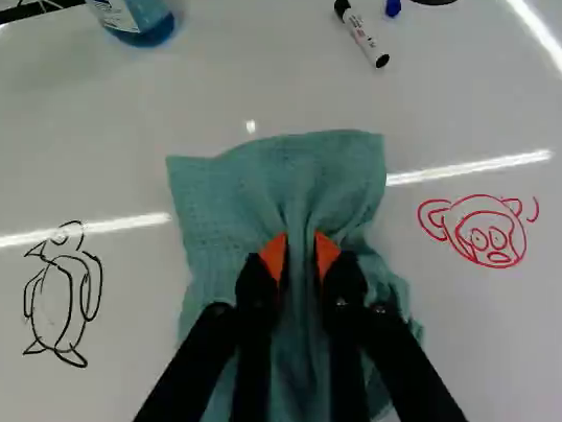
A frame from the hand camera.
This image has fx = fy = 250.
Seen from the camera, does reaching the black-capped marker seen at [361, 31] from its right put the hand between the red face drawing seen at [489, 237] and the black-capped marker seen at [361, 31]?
yes
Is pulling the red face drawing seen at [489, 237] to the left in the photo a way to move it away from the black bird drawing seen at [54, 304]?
no
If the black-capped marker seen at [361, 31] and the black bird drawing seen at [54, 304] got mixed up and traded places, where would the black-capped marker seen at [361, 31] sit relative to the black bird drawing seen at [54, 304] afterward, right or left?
left
